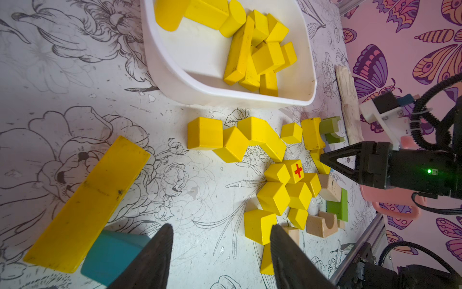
gap fingertips the teal block at x=112, y=252 (cm) = 9.3
sideways move to the long yellow bar at x=87, y=202 (cm; use signs: + is right) = -9.9
fingers to the long yellow bar at x=87, y=202 forward along the approach axis (cm) = 2.5
